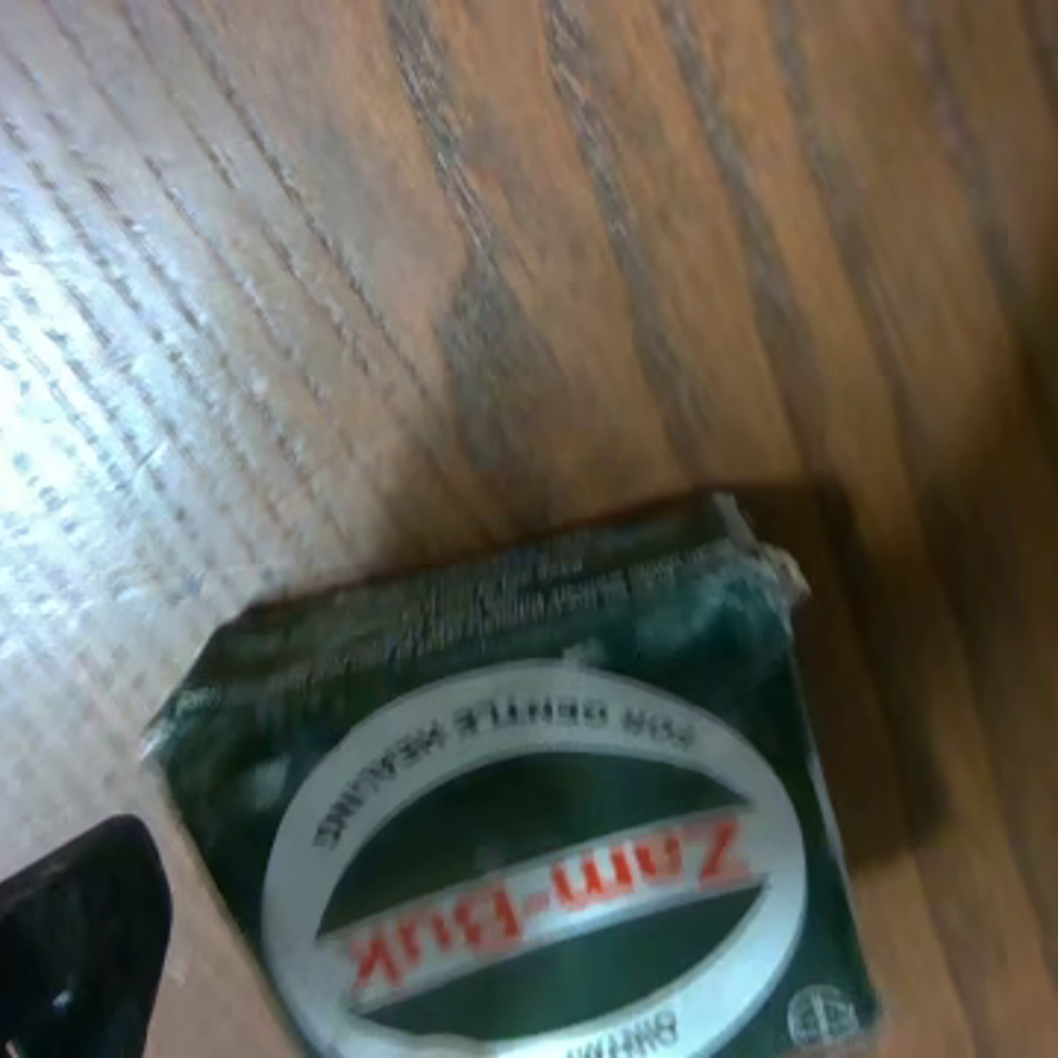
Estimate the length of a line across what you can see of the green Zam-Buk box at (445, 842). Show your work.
Real size: about 5.8 cm
Edges: (221, 892), (815, 760)
Size in the image = sqrt((815 - 221)^2 + (892 - 760)^2) = 608 px
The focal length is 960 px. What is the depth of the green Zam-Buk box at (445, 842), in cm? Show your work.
Distance = focal length * real size / size in the image = 960 * 5.8 / 608 = 9.2 cm
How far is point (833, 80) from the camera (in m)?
0.100
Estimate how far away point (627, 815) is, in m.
0.091
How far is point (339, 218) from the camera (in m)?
0.099
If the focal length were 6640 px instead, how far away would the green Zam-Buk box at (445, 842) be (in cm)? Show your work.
Distance = focal length * real size / size in the image = 6640 * 5.8 / 608 = 63.3 cm
